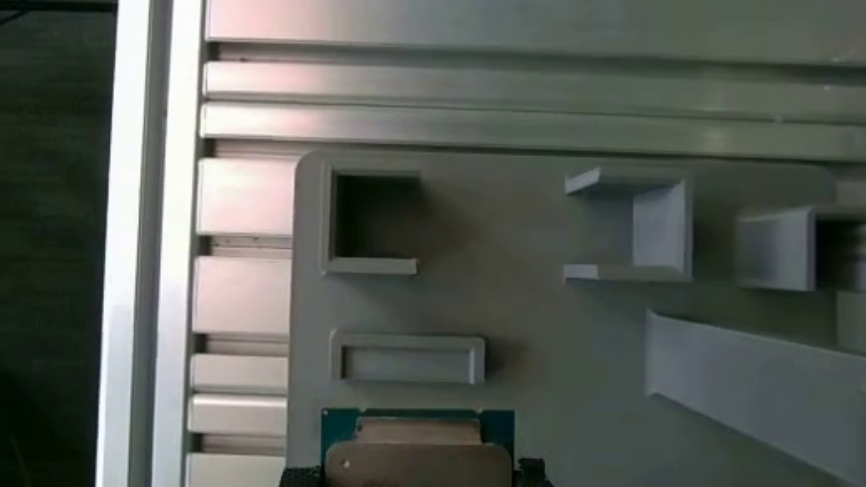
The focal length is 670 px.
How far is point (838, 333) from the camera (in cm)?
26.8
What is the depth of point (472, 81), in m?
0.273
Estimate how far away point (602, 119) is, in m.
0.271
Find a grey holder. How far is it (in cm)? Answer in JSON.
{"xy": [811, 248], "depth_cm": 22.3}
